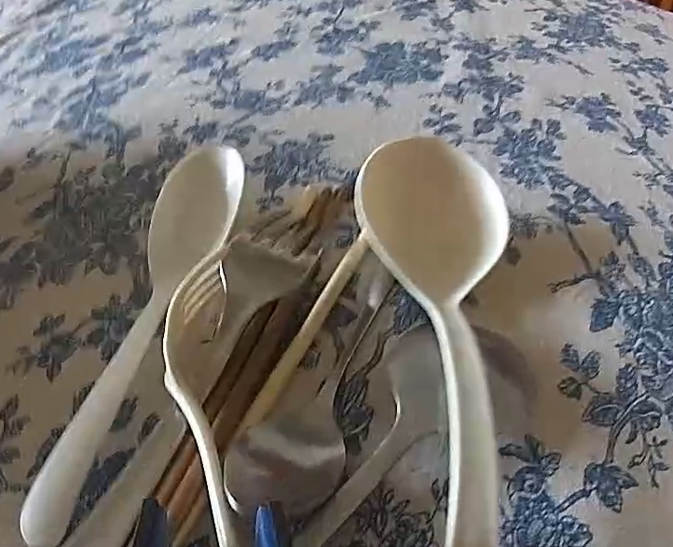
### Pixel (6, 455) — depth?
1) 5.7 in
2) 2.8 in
1

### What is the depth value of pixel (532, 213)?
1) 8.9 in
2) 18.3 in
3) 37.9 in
1

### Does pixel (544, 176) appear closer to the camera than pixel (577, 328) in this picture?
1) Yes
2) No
2

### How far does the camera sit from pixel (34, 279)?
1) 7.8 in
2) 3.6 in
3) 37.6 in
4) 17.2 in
1

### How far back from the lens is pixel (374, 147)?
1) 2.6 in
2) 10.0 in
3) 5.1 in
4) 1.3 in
2

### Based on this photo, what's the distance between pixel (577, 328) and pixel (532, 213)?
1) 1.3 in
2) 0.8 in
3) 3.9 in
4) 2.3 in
4

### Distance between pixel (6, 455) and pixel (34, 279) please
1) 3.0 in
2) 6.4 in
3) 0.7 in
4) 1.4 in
1

